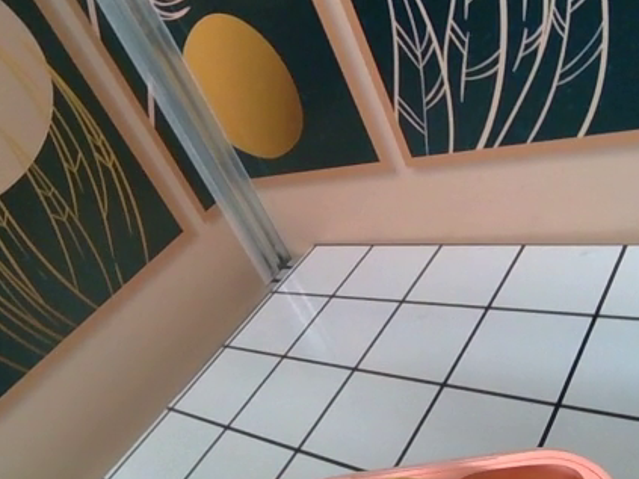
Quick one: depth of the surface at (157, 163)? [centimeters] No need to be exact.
76 cm or so.
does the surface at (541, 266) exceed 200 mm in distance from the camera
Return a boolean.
True
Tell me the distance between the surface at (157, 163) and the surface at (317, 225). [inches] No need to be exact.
Close to 9 in.
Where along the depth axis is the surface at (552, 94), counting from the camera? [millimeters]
Roughly 524 mm.
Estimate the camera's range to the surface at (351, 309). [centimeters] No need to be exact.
Around 67 cm.
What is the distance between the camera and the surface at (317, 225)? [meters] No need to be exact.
Maybe 0.81 m.
